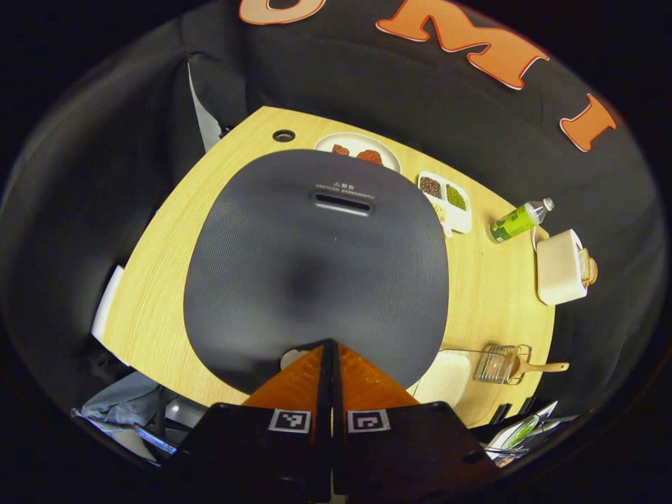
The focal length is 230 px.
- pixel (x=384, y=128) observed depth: 51.3 centimetres
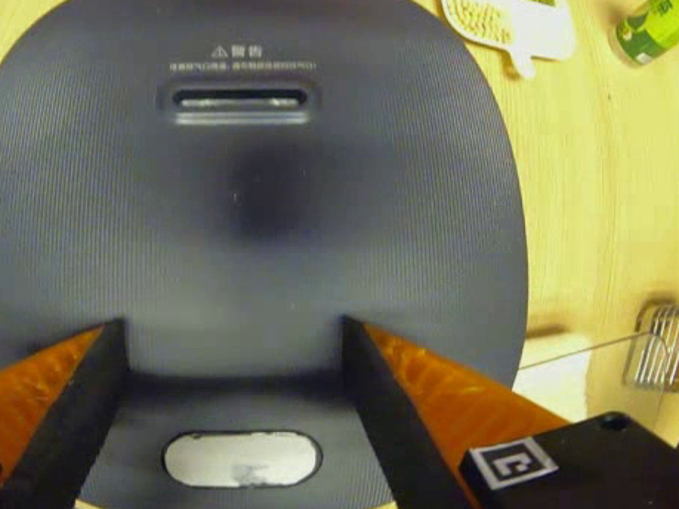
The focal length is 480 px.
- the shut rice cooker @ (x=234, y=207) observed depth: 14.4 centimetres
